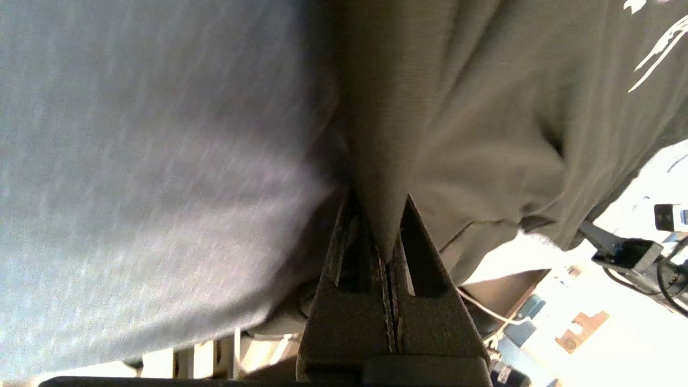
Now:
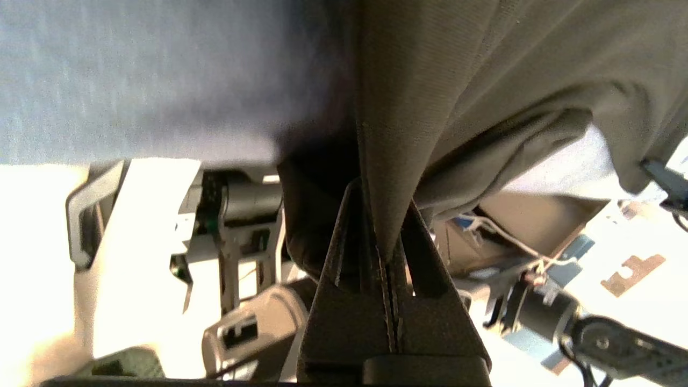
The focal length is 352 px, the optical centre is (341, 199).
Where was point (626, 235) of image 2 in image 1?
[574, 295]
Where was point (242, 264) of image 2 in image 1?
[199, 346]
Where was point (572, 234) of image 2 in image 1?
[525, 294]
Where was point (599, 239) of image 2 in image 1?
[549, 299]
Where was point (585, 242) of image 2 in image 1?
[537, 302]
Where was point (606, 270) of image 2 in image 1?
[559, 328]
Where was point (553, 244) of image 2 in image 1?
[509, 303]
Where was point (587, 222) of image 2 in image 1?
[538, 283]
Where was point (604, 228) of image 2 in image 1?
[553, 289]
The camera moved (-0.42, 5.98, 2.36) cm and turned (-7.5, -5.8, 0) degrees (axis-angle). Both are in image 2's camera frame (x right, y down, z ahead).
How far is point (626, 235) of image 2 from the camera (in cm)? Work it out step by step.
Match in image 1: (574, 295)
Lens distortion: small
Without the rotation = (574, 295) rotated by (7.5, 5.8, 0) degrees = (621, 252)
Shift in y = 252 − 235 = 17 px
Pixels from centre = 252 − 199 = 53 px
Depth = (focal length × move down − pixels from centre × move ahead) ÷ shift = (352 × 5.98 − 53 × 2.36) ÷ 17 = (2104.96 − 125.08) ÷ 17 = 1979.88 ÷ 17 = 116.5 cm
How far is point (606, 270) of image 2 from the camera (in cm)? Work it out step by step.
Match in image 1: (559, 328)
Lens distortion: small
Without the rotation = (559, 328) rotated by (7.5, 5.8, 0) degrees = (602, 285)
Shift in y = 285 − 270 = 15 px
Pixels from centre = 285 − 199 = 86 px
Depth = (focal length × move down − pixels from centre × move ahead) ÷ shift = (352 × 5.98 − 86 × 2.36) ÷ 15 = (2104.96 − 202.96) ÷ 15 = 1902 ÷ 15 = 126.8 cm
